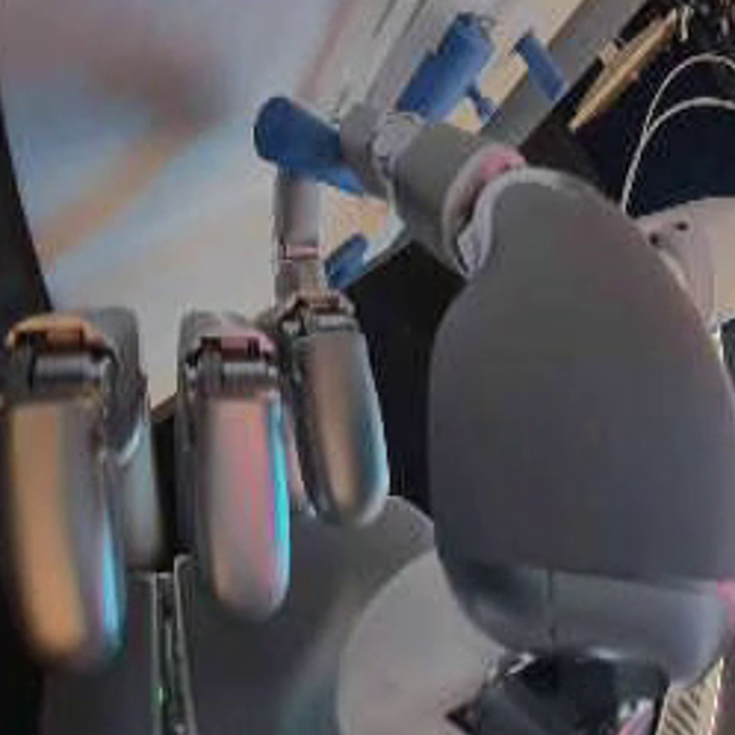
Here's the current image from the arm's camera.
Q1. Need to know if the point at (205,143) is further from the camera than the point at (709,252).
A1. nope

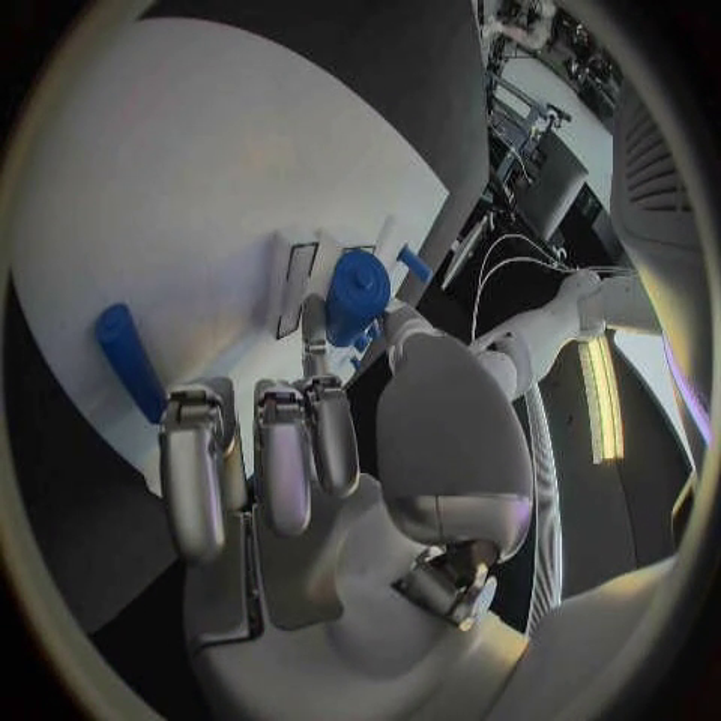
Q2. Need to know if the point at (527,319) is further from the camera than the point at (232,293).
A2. yep

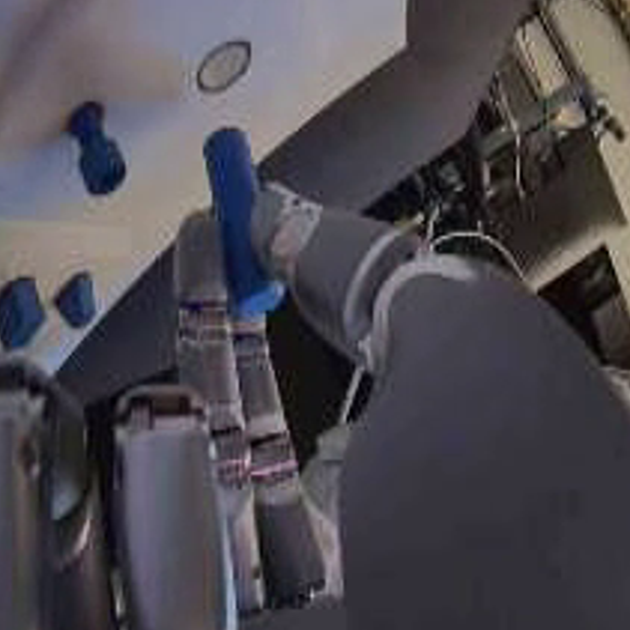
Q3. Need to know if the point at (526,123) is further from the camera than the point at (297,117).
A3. yep

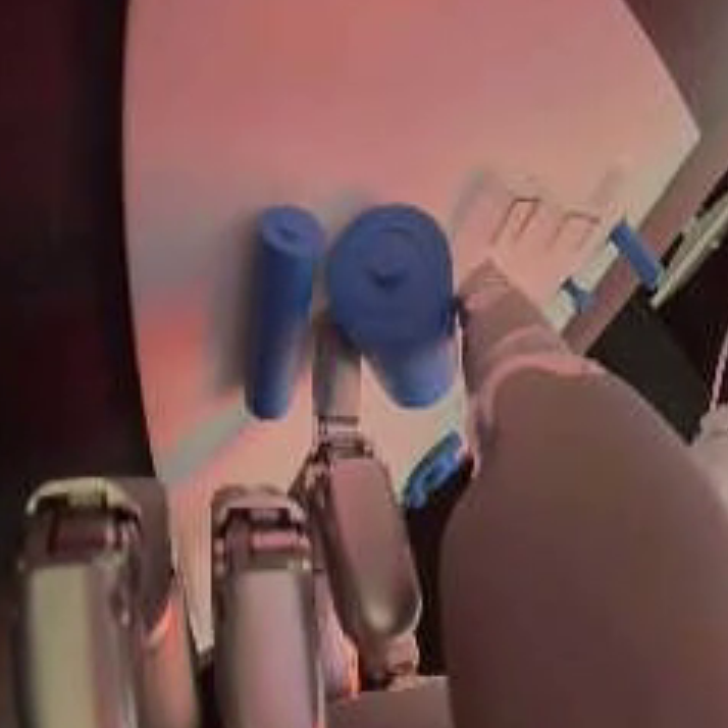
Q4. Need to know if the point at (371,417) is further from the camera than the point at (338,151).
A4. yep

